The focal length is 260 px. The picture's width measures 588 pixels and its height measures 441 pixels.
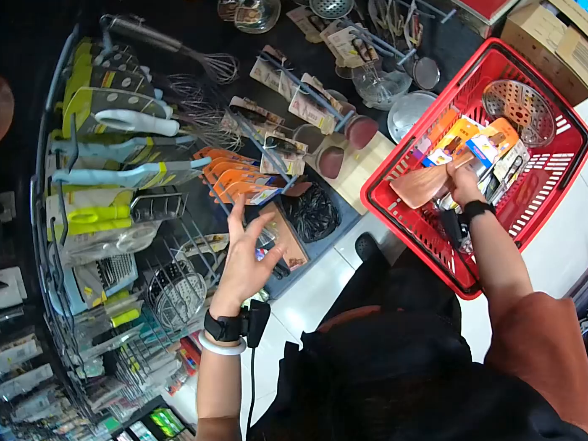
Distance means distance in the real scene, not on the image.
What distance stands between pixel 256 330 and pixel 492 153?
1.927ft

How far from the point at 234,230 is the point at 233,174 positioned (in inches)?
7.72

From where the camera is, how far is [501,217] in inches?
19.83

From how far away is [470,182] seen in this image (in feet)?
1.300

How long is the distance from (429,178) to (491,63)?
0.315 meters

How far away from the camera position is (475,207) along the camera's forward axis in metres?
0.368

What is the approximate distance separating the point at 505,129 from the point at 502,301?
0.473 meters

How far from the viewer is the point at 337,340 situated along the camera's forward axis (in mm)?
292

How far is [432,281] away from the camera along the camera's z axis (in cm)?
42.0

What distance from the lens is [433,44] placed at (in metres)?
0.496

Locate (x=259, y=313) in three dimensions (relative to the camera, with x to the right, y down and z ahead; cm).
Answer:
(-5.1, 13.2, 35.0)

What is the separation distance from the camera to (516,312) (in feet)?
0.613

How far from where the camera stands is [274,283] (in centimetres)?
124.9

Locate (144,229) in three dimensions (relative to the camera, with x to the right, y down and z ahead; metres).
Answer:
(-0.313, 0.019, 0.473)

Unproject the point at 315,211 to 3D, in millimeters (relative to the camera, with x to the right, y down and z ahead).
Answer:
(85, -35, 1050)

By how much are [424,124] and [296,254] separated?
859mm

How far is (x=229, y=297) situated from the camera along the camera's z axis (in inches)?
12.60
